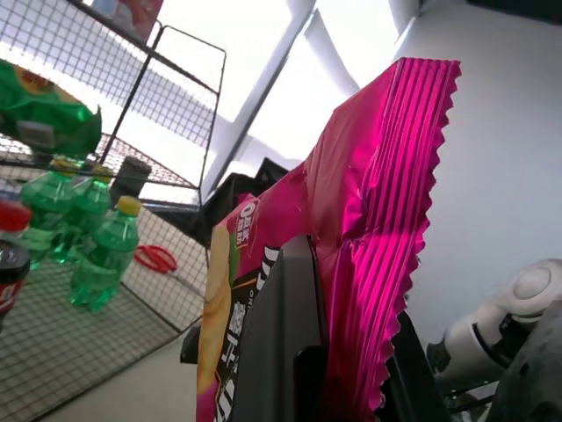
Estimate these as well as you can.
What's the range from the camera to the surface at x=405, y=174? Approximately 2.8 inches.
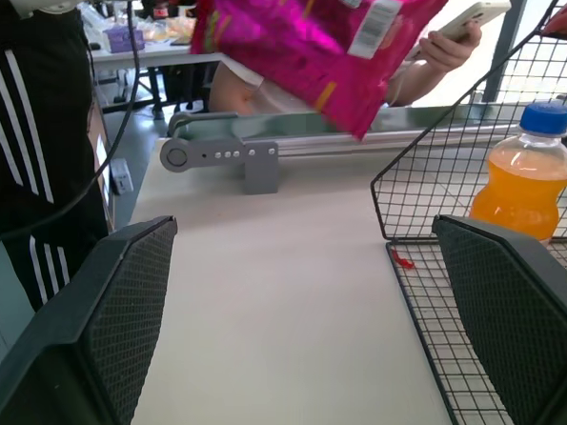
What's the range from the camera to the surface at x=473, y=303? Approximately 3.3 inches.
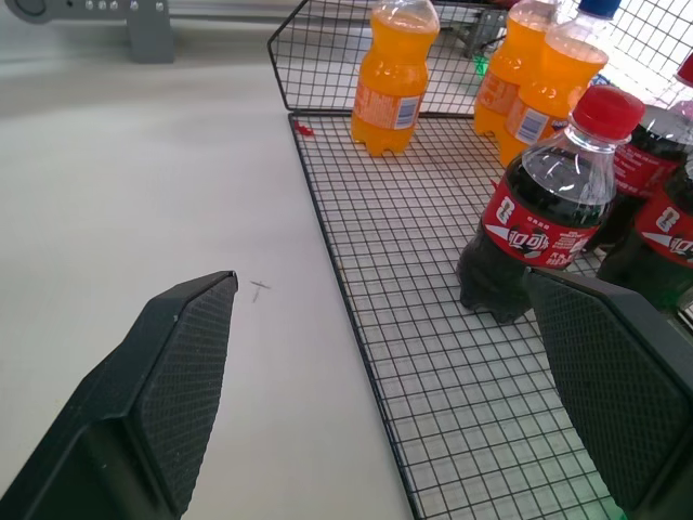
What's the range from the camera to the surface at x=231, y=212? Approximately 13.1 inches.
